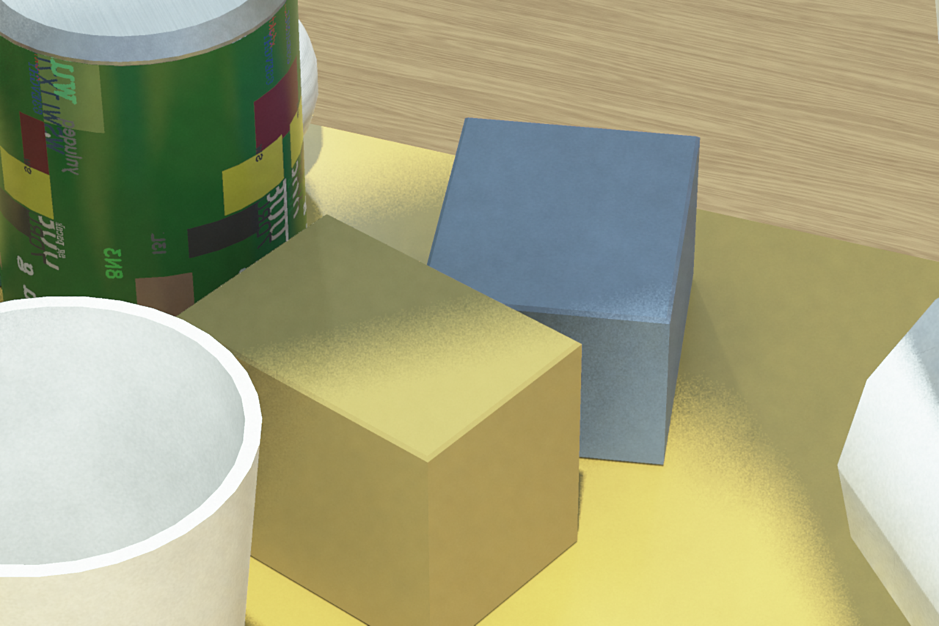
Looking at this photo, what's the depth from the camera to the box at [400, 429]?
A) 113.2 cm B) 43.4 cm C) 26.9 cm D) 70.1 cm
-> D)
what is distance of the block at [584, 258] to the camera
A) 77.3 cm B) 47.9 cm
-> A)
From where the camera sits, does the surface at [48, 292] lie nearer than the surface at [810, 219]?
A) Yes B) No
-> A)
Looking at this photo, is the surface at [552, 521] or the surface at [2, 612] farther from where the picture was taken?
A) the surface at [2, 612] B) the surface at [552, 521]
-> B)
